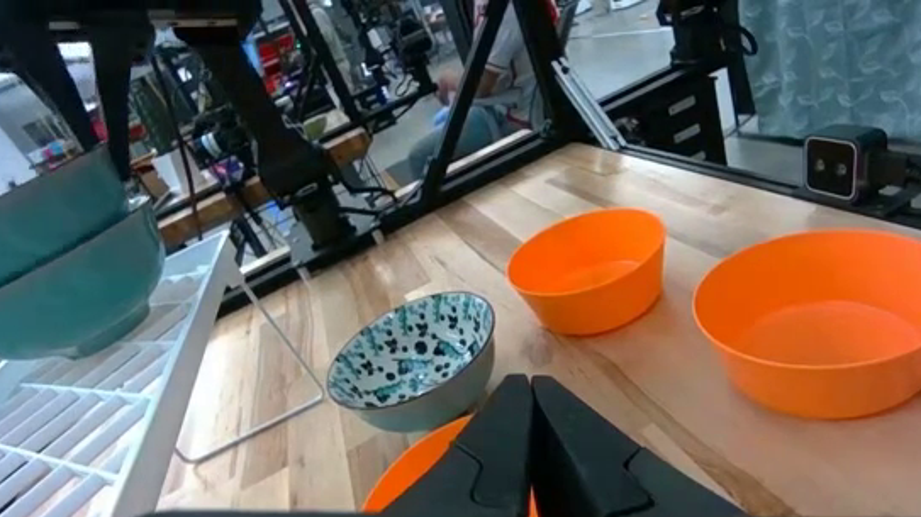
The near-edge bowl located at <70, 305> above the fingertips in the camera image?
yep
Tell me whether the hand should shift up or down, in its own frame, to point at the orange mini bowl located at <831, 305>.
down
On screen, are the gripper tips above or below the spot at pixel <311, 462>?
above
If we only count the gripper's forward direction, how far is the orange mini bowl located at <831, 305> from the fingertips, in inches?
approx. 8.4 inches
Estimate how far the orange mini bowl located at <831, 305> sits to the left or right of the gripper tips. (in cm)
right: 19.5 centimetres
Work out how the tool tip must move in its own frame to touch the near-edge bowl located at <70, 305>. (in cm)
left: 21.0 centimetres, down: 3.1 centimetres, forward: 14.7 centimetres
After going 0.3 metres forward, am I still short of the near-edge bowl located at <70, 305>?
nope
